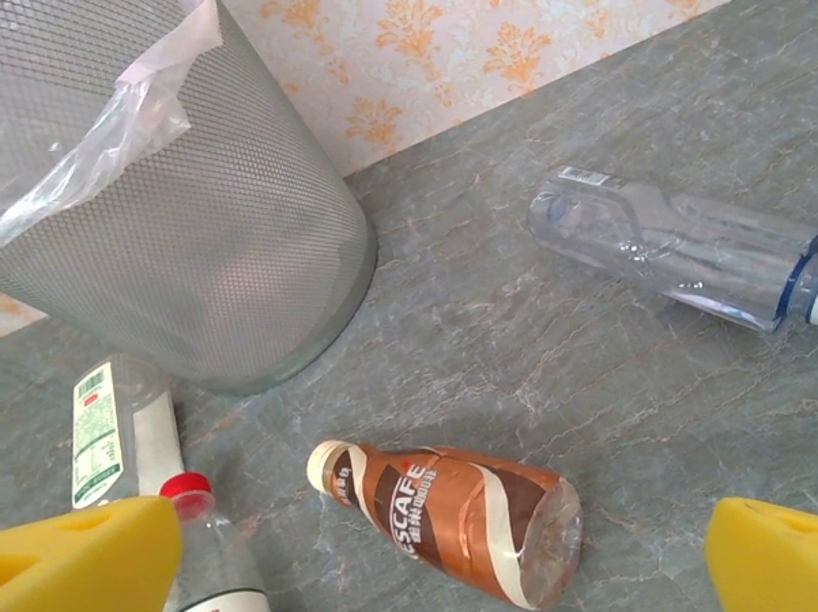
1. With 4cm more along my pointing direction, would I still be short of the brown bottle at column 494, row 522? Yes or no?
Yes
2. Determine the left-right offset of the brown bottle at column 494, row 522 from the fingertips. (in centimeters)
2.2cm to the right
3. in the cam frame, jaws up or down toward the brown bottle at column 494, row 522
Down
